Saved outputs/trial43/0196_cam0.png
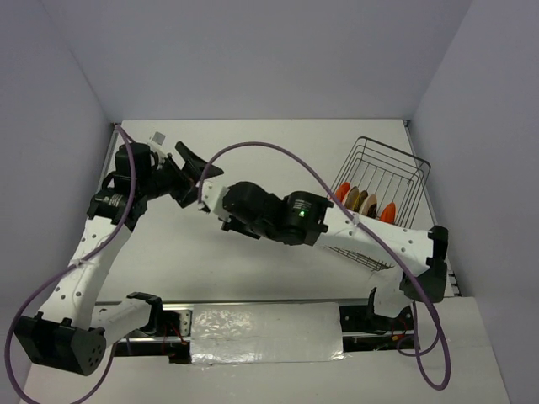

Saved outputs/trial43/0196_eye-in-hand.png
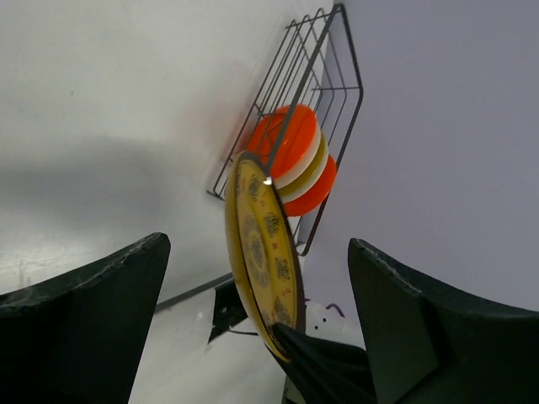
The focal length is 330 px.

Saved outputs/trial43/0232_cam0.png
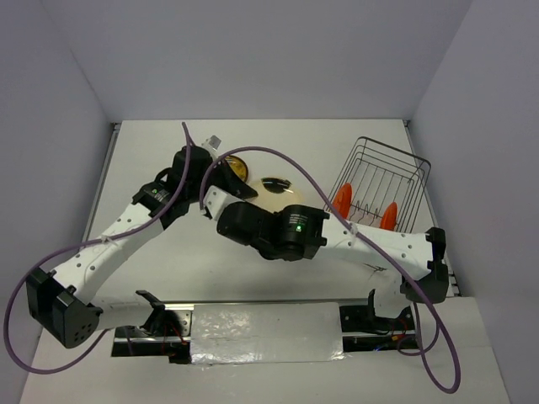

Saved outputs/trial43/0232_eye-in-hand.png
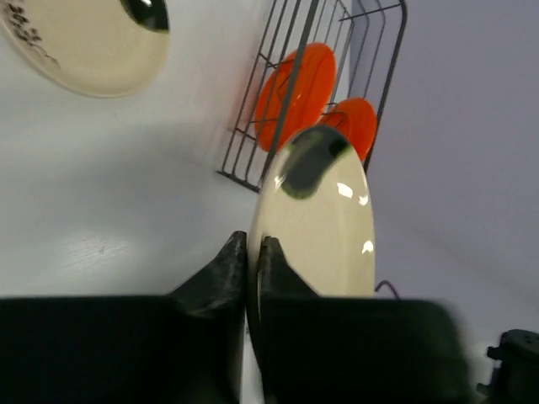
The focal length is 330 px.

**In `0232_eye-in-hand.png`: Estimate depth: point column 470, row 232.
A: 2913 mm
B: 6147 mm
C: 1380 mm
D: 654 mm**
D: 654 mm

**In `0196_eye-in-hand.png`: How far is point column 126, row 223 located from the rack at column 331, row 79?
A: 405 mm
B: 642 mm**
B: 642 mm

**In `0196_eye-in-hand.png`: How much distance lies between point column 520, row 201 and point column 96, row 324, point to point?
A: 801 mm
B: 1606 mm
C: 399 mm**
A: 801 mm

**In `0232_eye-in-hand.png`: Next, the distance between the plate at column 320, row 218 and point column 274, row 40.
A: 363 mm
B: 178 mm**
A: 363 mm

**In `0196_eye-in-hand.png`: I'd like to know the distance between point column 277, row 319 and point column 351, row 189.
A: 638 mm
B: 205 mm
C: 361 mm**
A: 638 mm

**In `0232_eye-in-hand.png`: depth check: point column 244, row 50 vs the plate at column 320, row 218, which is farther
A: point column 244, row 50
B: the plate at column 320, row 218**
A: point column 244, row 50

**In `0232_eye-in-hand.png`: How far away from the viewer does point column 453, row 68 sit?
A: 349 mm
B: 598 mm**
B: 598 mm

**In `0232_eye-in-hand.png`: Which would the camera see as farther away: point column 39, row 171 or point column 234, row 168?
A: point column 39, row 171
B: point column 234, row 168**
B: point column 234, row 168

